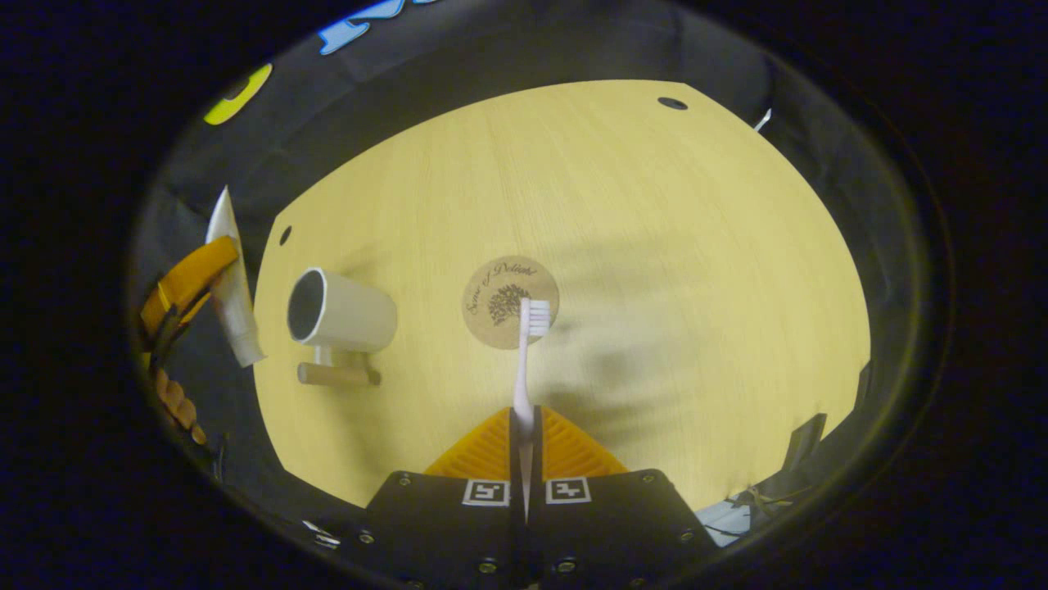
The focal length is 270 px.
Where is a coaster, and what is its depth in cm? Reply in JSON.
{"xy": [511, 279], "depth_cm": 26.8}
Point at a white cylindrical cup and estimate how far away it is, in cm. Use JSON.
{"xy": [340, 310], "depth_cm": 20.3}
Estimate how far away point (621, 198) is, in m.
0.252
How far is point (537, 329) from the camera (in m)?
0.165
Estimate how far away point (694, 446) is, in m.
0.181
